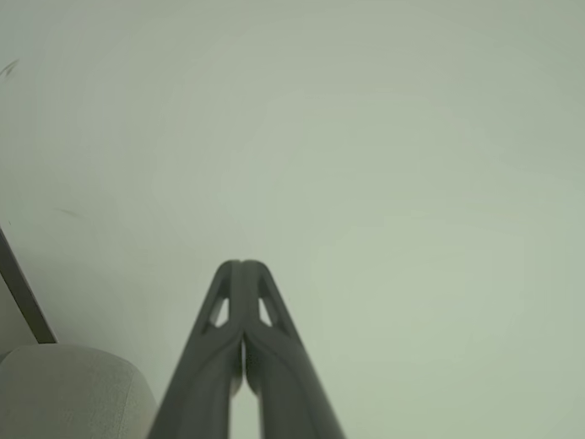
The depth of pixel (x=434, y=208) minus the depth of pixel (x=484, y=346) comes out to -23 cm.
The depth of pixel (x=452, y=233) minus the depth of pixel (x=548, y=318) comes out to -15 cm.
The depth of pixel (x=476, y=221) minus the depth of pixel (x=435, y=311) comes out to -13 cm.
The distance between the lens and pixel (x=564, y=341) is 104 cm.
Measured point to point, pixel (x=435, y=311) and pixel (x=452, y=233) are 21 cm apart.
